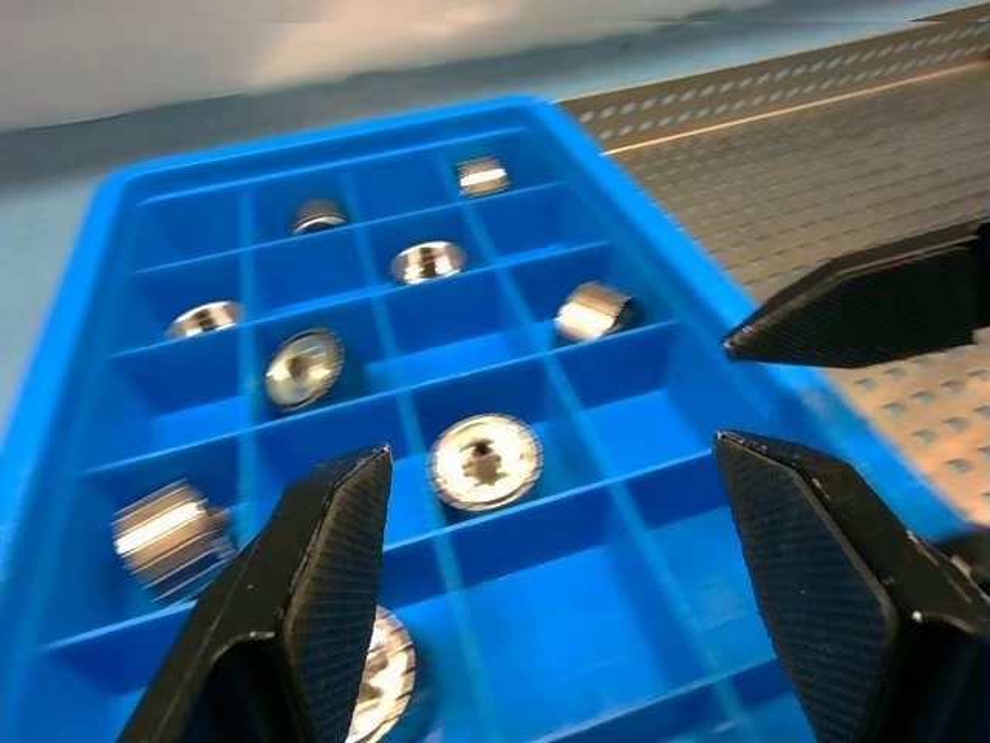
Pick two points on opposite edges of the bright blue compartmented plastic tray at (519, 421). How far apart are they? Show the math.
Actual size ≈ 24.6 cm
Endpoints: (13, 421), (856, 421)
Size in pixels = 856 - 13 = 843 px
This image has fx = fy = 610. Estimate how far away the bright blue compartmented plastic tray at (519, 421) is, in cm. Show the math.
Distance from the camera = focal length × actual size / size in pixels = 610 × 24.6 / 843 = 17.8 cm
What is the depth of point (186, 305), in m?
0.263
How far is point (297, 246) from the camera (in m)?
0.264
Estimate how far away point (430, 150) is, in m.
0.299
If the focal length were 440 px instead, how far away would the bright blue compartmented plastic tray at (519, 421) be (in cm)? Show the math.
Distance from the camera = focal length × actual size / size in pixels = 440 × 24.6 / 843 = 12.8 cm
